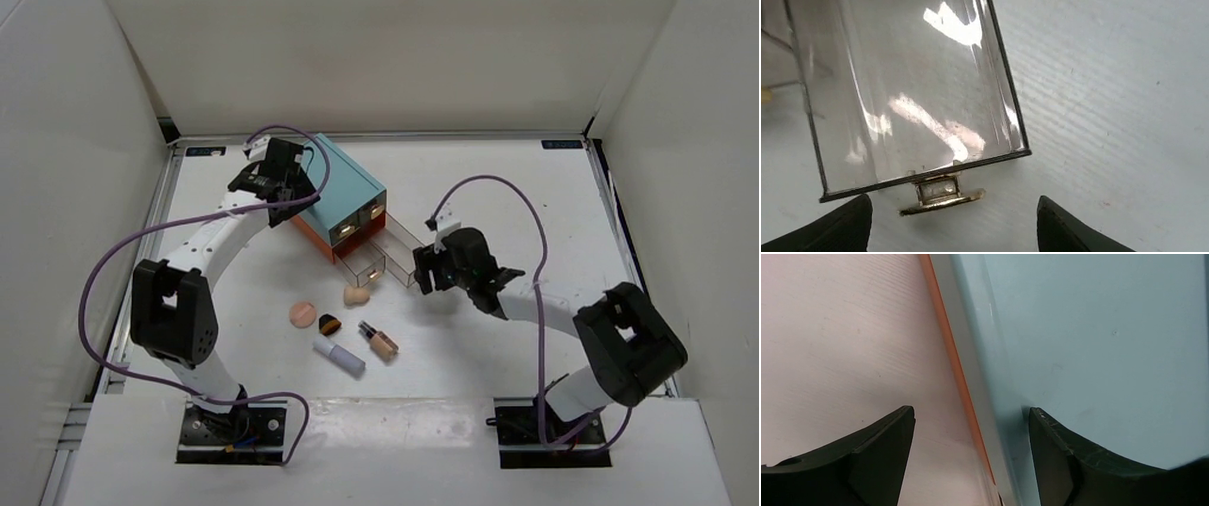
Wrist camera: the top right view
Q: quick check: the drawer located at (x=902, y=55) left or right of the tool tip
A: For the drawer located at (x=902, y=55), it's left.
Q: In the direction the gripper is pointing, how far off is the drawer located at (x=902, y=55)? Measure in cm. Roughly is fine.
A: 9 centimeters more.
